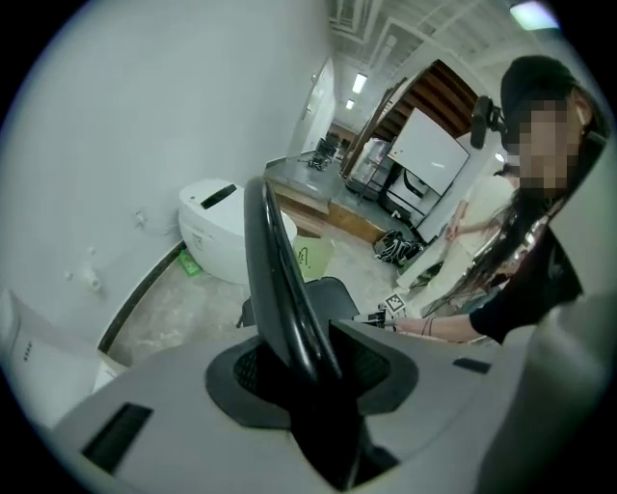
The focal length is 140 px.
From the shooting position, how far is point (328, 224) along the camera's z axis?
1.995 m

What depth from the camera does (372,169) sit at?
2.351 meters

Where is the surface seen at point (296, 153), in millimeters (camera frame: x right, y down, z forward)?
(-319, -2170, 2982)

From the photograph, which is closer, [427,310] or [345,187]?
[427,310]

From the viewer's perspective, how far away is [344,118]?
459.4 centimetres

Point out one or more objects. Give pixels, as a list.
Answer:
- curved backrest (279,281)

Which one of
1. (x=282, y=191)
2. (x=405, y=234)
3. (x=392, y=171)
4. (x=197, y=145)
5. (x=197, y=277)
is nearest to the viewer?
(x=197, y=145)

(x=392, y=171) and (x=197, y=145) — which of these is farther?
(x=392, y=171)

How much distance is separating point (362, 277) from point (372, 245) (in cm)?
75.9

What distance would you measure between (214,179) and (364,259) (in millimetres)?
1700

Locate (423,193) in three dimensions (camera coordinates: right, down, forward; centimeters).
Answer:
(216.9, -106.2, 228.7)

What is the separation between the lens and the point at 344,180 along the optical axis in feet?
10.246

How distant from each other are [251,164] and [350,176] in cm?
201.1

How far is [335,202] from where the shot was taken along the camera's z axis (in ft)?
6.200

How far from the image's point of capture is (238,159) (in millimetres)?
1156

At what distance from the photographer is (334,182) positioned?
2639 millimetres

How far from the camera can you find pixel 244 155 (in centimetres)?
121.0

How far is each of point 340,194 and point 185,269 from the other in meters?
2.211
